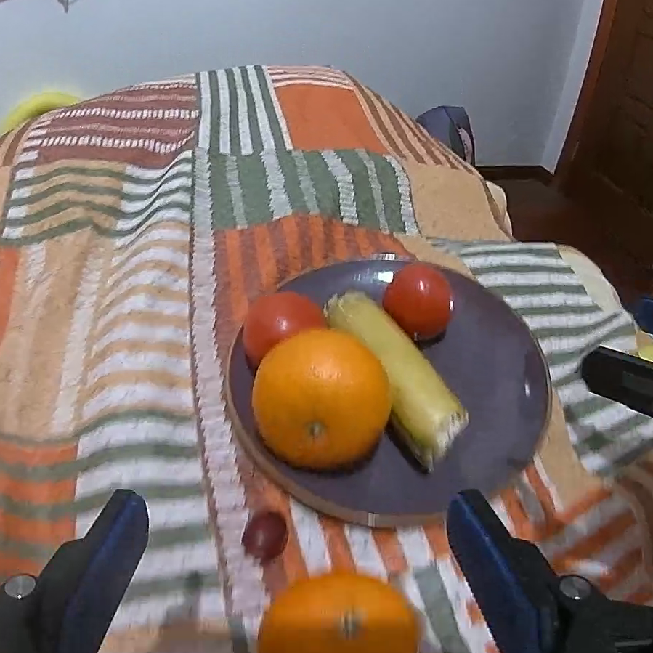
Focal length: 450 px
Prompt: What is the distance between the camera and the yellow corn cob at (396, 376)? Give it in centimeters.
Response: Close to 23.0 cm.

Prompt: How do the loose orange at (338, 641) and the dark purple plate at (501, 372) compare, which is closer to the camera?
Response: The loose orange is closer.

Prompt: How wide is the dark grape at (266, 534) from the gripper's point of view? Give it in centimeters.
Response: Probably around 2.1 cm.

